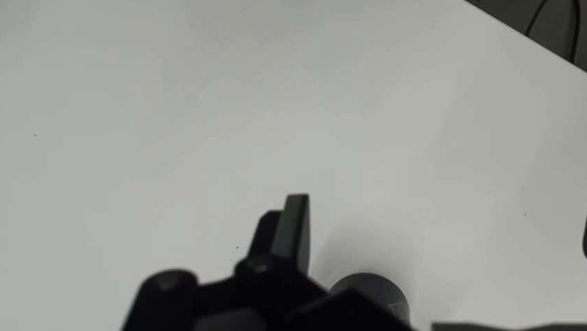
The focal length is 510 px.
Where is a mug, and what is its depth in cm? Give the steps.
Pixel: (381, 289)
Edge pixels: (341, 278), (408, 305)
Size in pixels = √((408 - 341)² + (305 - 278)²) = 72 px
Real size ≈ 6.5 cm
Depth = focal length · real size / size in pixels = 510 · 6.5 / 72 = 46.0 cm
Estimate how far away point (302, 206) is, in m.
0.147
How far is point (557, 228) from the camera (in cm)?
44.7
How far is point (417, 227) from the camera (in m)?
0.460
